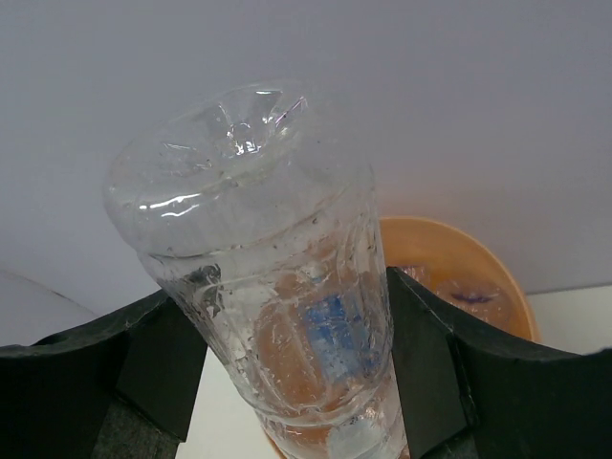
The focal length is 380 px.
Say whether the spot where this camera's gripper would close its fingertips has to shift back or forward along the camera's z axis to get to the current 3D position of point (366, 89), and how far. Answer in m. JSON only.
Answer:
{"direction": "forward", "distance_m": 0.116}

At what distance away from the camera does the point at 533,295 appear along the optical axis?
0.48 m

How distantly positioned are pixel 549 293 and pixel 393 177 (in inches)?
11.84

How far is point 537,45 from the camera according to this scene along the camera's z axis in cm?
22.7

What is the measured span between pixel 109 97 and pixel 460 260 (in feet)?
1.05

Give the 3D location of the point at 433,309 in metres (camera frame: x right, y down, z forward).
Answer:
(0.031, 0.022, 0.097)

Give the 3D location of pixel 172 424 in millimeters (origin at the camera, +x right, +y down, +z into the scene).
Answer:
(-38, 53, 100)

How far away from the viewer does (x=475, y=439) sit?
0.07 m

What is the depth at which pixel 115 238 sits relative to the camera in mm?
479

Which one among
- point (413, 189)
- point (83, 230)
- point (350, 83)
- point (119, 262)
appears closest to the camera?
point (350, 83)

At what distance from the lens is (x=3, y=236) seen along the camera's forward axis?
1.690 feet

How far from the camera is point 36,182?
40.3cm

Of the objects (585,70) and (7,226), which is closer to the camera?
(585,70)

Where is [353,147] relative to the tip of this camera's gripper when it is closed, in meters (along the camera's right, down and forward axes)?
(0.038, -0.083, 0.157)

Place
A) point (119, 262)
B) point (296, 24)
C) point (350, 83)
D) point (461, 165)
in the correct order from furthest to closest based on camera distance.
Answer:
point (119, 262), point (461, 165), point (350, 83), point (296, 24)

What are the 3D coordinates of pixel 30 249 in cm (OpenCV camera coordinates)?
(-41.2, 3.2, 53.7)

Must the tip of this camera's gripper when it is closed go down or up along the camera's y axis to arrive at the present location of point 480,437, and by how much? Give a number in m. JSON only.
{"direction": "down", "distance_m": 0.018}

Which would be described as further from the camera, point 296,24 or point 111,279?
point 111,279

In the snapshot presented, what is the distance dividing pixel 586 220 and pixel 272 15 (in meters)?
0.33

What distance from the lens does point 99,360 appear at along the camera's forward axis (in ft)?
0.22

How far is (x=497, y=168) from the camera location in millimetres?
310

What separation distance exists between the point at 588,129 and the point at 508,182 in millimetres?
69

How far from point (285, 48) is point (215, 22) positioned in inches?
1.86

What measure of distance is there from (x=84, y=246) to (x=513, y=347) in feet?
1.84

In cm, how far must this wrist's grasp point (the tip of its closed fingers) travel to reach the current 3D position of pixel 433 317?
6.8

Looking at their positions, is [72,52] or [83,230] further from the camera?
[83,230]

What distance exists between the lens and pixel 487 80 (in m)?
0.25
